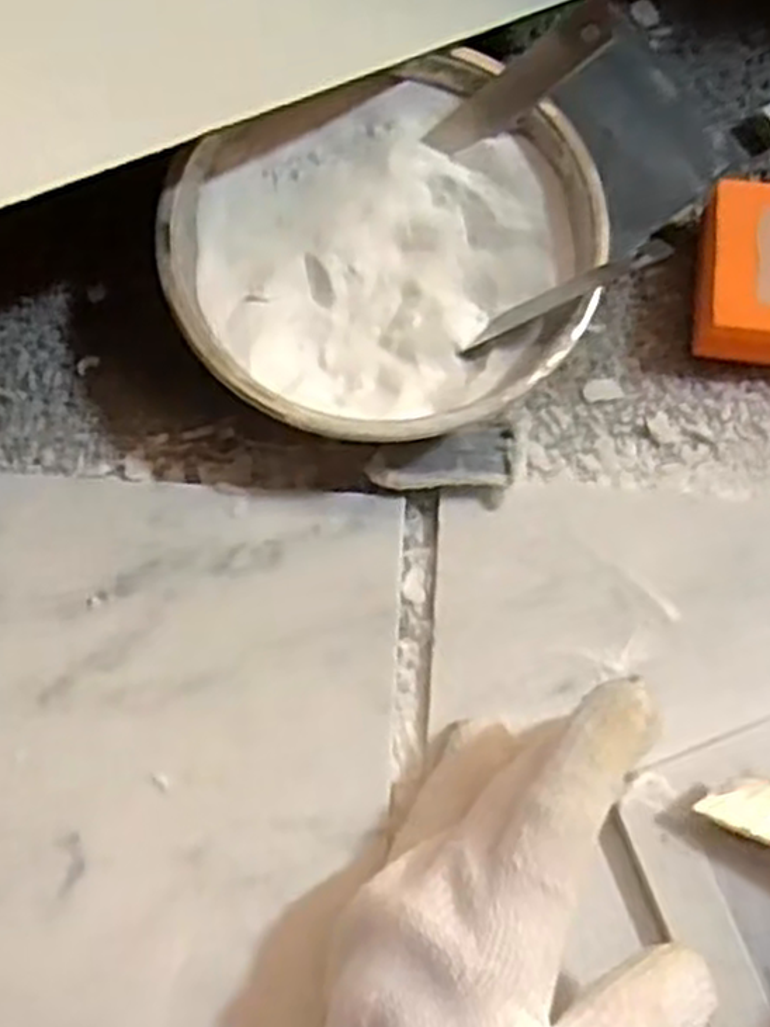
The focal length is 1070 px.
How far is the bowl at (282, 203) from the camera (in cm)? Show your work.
Opposite edges: (155, 245), (609, 245)
Physical size ≈ 15.9 cm
Size in pixels = 609 - 155 = 454 px
Depth = focal length * physical size / size in pixels = 1070 * 15.9 / 454 = 37.5 cm
